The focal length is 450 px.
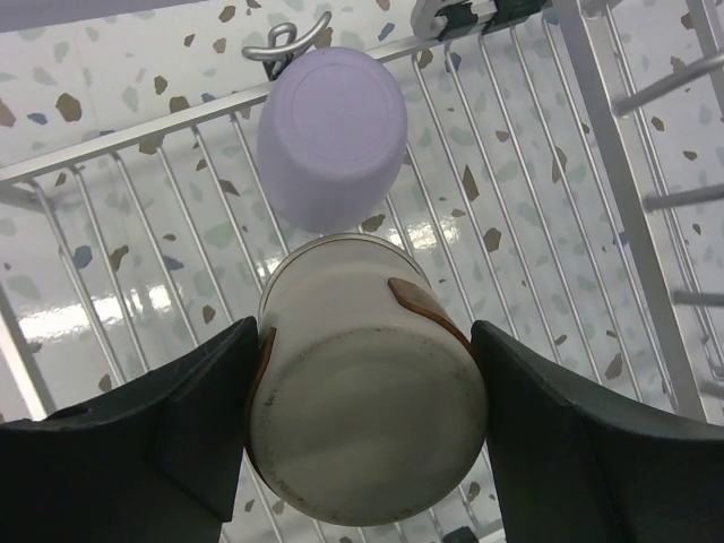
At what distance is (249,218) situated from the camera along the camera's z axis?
1.018 feet

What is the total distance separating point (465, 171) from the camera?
333 mm

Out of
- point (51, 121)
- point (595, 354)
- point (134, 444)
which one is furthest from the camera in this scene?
point (595, 354)

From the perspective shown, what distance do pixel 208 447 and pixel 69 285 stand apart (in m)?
0.253

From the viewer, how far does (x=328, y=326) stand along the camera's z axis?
0.357ft

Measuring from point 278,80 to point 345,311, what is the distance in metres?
0.104

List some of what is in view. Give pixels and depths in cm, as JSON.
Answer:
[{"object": "brown-banded cup", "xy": [368, 386], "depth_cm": 11.0}, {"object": "lavender cup", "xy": [330, 135], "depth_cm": 16.9}]

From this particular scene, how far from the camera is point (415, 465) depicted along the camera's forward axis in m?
0.119

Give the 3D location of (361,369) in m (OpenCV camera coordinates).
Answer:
(-0.002, 0.022, 0.109)

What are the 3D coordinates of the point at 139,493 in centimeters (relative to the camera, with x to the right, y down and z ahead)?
(-3.9, 3.6, 7.4)

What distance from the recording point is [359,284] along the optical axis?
5.12 inches

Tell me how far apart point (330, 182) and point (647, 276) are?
0.376ft

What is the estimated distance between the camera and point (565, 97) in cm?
34.4

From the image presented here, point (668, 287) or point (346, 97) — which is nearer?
point (668, 287)

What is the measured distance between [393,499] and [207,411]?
0.183 ft

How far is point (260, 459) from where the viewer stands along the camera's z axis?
11.4 centimetres

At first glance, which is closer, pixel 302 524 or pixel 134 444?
pixel 134 444

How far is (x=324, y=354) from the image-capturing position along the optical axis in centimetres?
10.7
